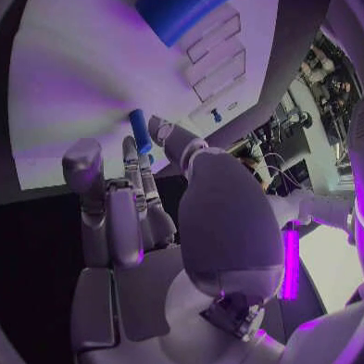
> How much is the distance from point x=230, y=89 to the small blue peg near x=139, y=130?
Somewhere around 15.6 centimeters.
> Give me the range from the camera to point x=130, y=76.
Maybe 9.1 centimeters.
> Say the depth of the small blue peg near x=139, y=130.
About 11.8 centimeters.
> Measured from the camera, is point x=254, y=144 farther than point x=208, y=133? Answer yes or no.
Yes.
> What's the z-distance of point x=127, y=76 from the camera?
The depth is 9.0 centimeters.
